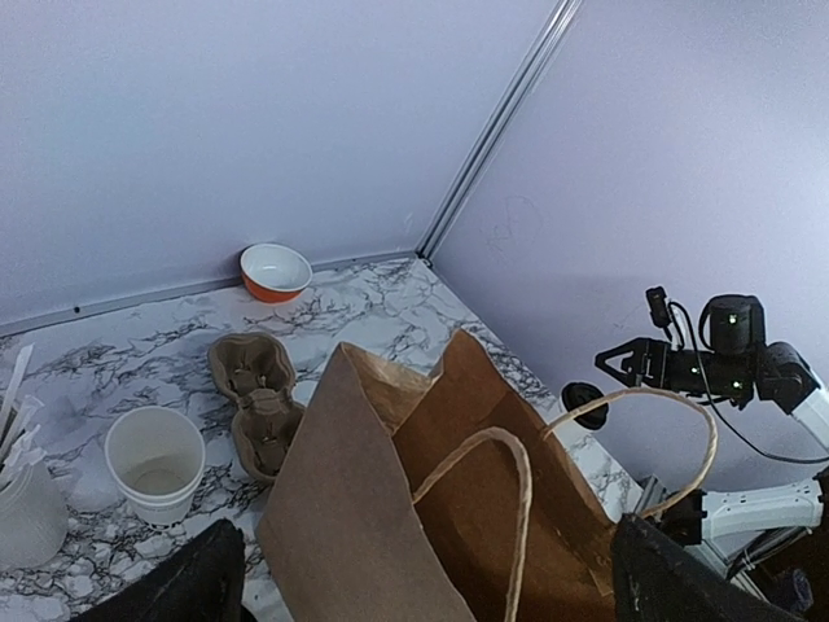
The way the lidless white cup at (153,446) must go, vertically in the frame, to land at the orange bowl at (277,272) is up.
In order to be centred horizontally, the orange bowl at (277,272) would have to be shifted to the right.
In terms of distance from the viewer, the orange bowl at (277,272) is, compared with the lidless white cup, farther.
To sit at the horizontal centre of the frame, the lidless white cup should move right.
